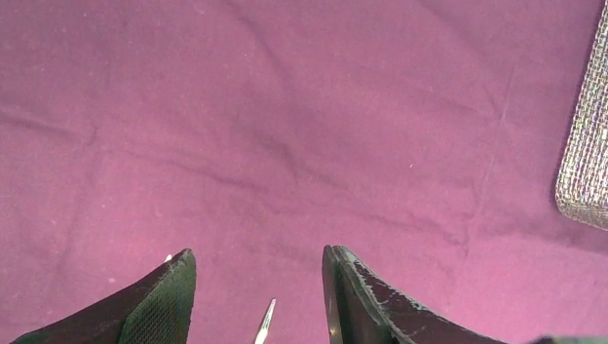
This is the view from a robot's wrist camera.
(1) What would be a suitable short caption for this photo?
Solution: Gripper above a pinkish-purple cloth
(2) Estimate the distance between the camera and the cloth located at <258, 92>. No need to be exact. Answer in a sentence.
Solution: The image puts the cloth located at <258, 92> at a depth of 0.30 metres.
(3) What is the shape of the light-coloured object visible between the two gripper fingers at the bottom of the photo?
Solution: Thin and pointed
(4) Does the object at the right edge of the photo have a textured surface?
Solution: Yes, it does.
